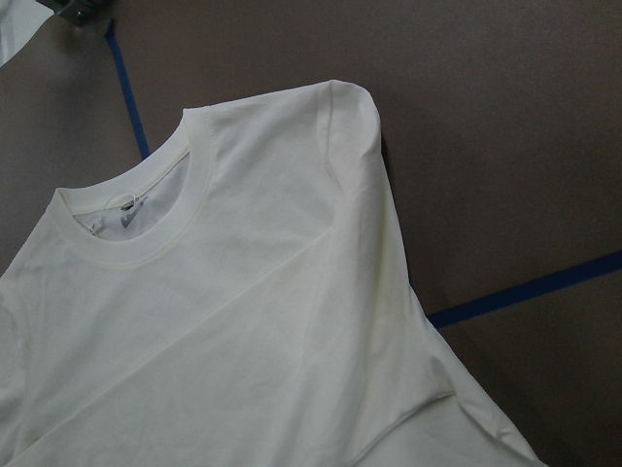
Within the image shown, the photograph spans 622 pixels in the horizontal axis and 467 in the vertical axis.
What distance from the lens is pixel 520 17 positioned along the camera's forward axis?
28.1 centimetres

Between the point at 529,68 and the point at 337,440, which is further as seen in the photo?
the point at 337,440

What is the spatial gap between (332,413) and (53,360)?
0.955 feet

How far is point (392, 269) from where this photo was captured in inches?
11.50

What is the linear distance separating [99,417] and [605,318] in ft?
1.323

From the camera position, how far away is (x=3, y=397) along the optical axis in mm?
460

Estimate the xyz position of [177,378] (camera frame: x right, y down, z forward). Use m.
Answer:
(-0.111, 0.121, 0.369)

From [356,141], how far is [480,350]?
0.159 metres

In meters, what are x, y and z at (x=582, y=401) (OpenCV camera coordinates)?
(0.154, 0.097, 0.255)

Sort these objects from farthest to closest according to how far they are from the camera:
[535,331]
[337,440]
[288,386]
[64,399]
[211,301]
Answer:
[64,399]
[211,301]
[288,386]
[337,440]
[535,331]

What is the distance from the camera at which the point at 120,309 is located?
0.400 metres

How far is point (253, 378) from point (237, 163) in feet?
0.547

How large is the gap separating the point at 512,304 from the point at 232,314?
0.201 meters

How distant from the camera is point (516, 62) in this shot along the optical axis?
280 millimetres

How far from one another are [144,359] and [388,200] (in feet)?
0.818

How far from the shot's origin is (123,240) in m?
0.404

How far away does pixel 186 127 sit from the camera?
1.241ft

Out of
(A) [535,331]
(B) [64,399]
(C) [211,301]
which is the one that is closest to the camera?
(A) [535,331]

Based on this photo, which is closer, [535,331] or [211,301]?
[535,331]

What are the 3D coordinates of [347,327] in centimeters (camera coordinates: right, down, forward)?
(2.3, 6.2, 29.3)

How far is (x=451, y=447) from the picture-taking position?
10.92 inches

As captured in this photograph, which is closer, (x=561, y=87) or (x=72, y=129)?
(x=561, y=87)

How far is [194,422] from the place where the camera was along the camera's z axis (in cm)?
36.0
